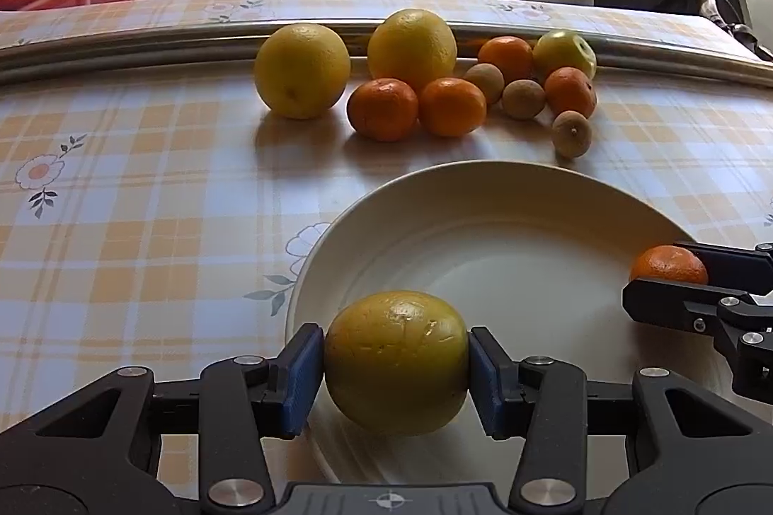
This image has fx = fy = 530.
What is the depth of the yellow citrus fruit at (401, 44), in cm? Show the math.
True span: about 5.4 cm
Edges: (371, 35), (455, 61)
Span in pixels = sqrt((455 - 371)^2 + (61 - 35)^2) = 88 px
Depth = focal length * true span / span in pixels = 530 * 5.4 / 88 = 32.5 cm
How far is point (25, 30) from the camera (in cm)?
38.6
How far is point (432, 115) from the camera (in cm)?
29.4
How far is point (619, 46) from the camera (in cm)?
39.3
